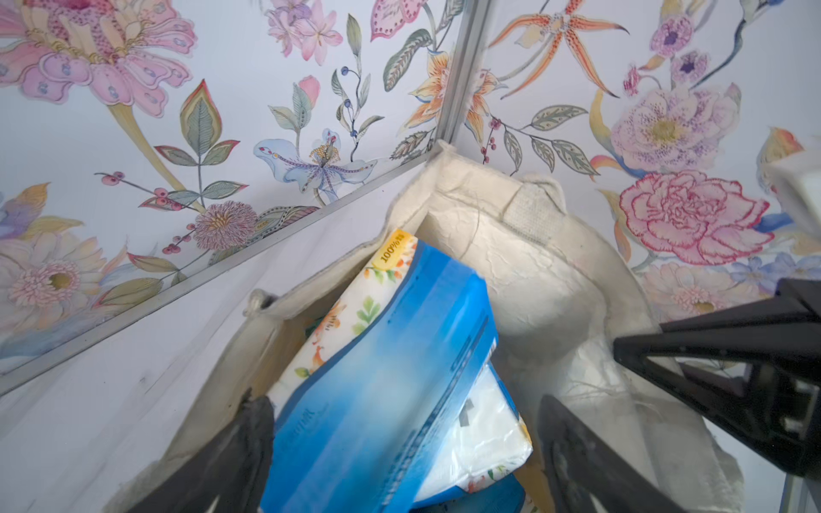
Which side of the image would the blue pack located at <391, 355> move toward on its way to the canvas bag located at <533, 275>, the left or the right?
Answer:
right
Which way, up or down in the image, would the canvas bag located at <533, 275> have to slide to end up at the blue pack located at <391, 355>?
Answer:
down
